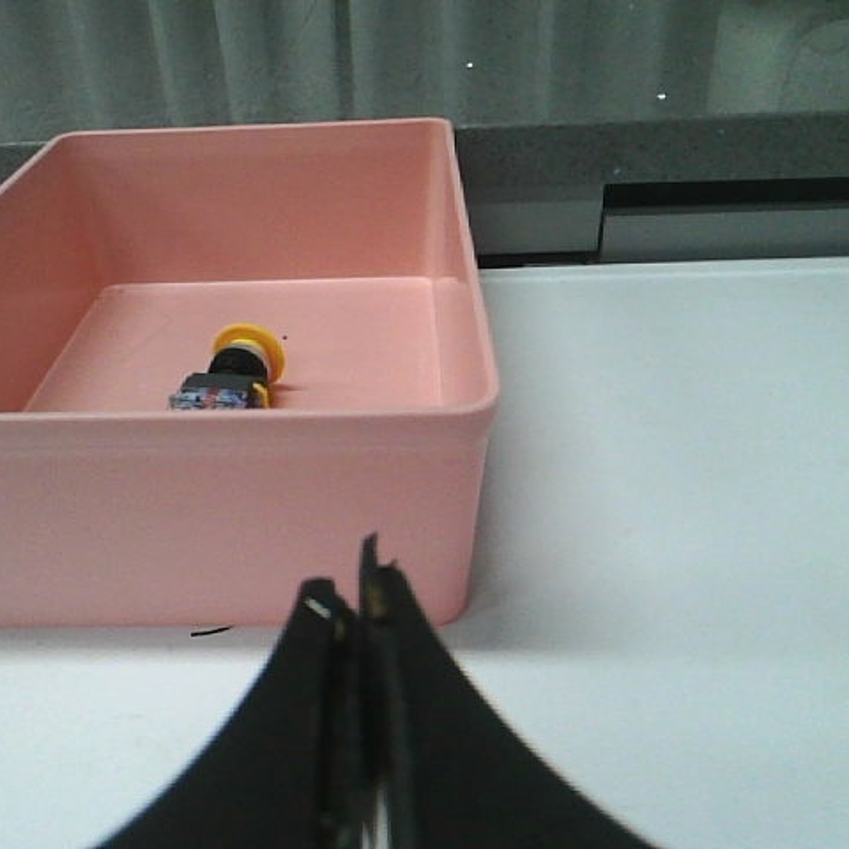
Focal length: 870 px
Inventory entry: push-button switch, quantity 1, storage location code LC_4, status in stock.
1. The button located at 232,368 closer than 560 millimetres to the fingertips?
yes
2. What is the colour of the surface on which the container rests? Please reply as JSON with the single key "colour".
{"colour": "white"}
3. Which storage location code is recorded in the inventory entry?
The recorded storage location code is LC_4.
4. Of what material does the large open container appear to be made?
It appears to be made of plastic.
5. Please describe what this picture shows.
The picture shows an open pink bin on a white surface, holding a small black component with a round yellow cap, with dark gripper fingers in the foreground.
